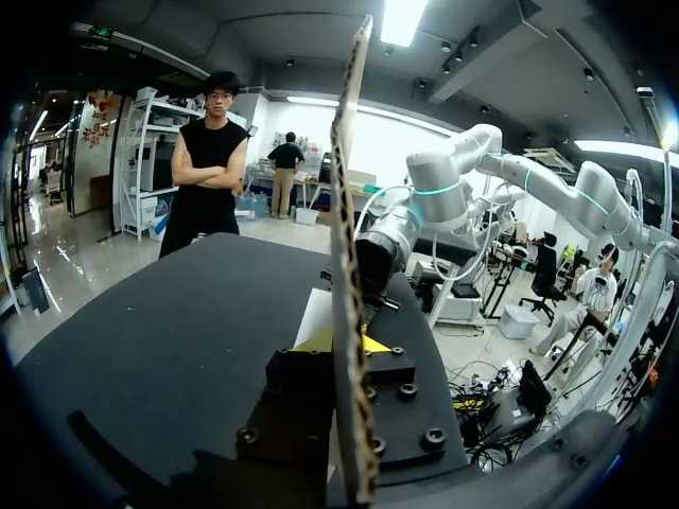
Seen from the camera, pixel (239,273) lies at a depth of 0.50 meters.
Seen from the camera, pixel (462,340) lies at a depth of 1.55 meters.
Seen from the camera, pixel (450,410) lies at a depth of 0.23 meters.
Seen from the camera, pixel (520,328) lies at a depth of 1.55 meters.
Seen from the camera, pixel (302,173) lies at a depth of 4.37 meters.
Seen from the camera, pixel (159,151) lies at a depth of 2.02 meters.
